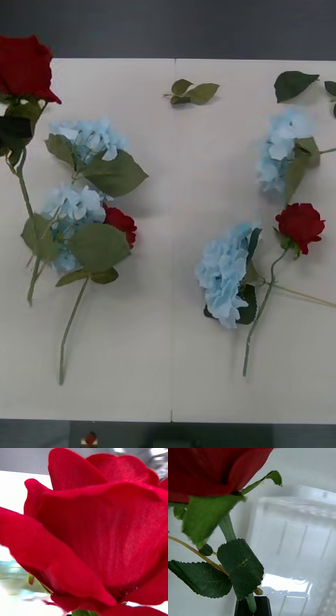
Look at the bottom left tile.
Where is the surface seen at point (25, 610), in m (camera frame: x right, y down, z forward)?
(-0.133, 0.180, 0.326)

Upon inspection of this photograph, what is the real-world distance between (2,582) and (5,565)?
3.8cm

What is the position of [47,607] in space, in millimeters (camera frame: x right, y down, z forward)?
(-89, 186, 354)

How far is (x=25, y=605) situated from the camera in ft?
1.08

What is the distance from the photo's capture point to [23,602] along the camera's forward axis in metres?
0.33

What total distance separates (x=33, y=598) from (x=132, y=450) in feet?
11.05

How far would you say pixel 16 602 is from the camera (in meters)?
0.32

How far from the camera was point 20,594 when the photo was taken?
0.33m

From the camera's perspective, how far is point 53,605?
0.36 meters

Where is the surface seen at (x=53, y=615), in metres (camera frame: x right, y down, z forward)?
(-0.076, 0.205, 0.353)

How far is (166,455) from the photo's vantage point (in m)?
1.93

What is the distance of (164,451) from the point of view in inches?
73.76

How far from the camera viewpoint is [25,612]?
325 mm

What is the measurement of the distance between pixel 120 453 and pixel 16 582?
2.65 m

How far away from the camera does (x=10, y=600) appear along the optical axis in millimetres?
318

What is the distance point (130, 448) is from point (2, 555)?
3321mm
